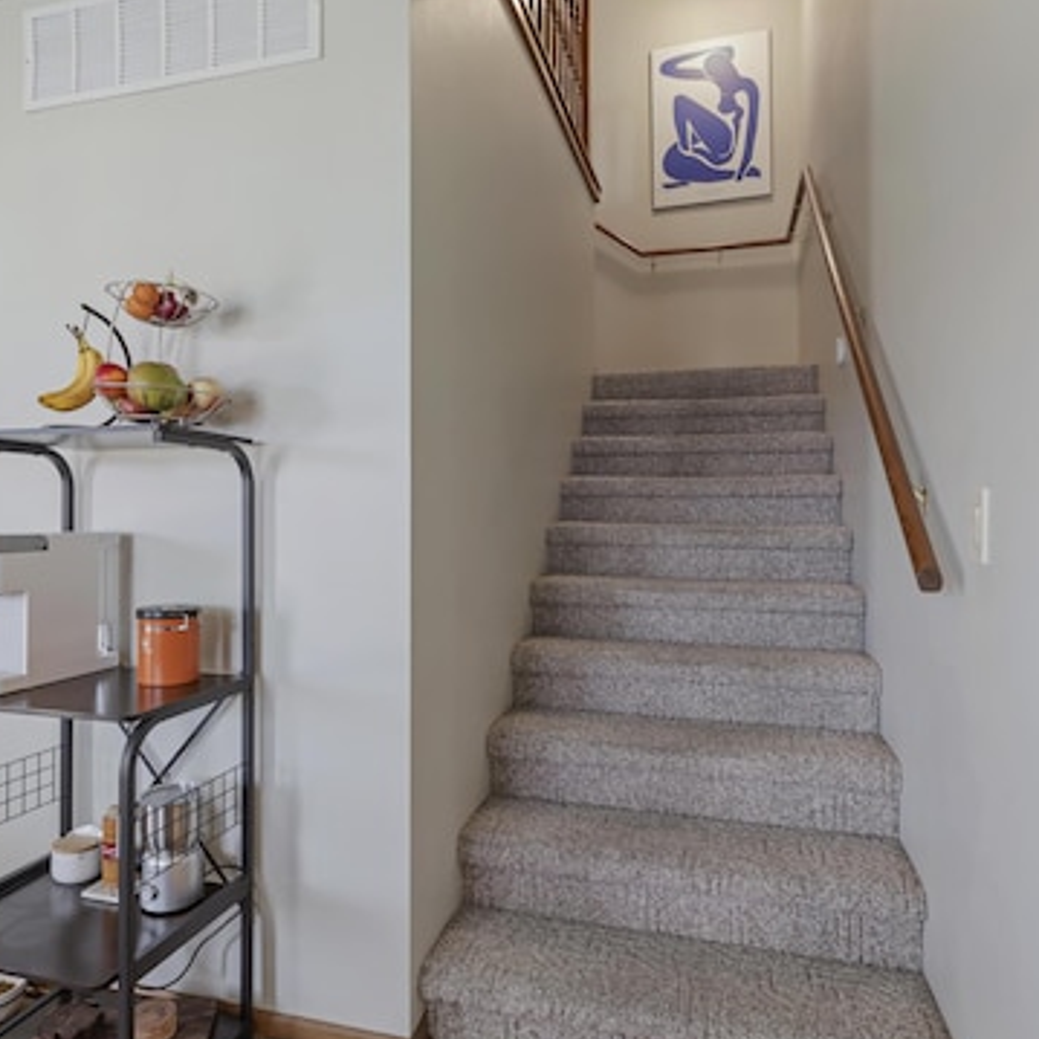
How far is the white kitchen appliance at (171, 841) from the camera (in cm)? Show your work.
Edge pixels: (170, 783), (170, 915)
Real size: about 27.3 cm
Apparent size = 915 - 783 = 132 px
Focal length: about 790 px
Depth = focal length * real size / apparent size = 790 * 27.3 / 132 = 163.4 cm
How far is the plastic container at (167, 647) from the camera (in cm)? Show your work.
Edge pixels: (167, 605), (167, 688)
Real size: about 17.2 cm
Apparent size = 688 - 605 = 83 px
Depth = focal length * real size / apparent size = 790 * 17.2 / 83 = 163.7 cm
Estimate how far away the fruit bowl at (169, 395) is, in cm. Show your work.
Edge pixels: (94, 388), (227, 393)
Real size: about 26.5 cm
Apparent size = sqrt((227 - 94)^2 + (393 - 388)^2) = 133 px
Depth = focal length * real size / apparent size = 790 * 26.5 / 133 = 157.4 cm
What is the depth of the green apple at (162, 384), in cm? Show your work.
Edge pixels: (127, 388), (189, 388)
Real size: about 12.3 cm
Apparent size = 189 - 127 = 62 px
Depth = focal length * real size / apparent size = 790 * 12.3 / 62 = 156.7 cm
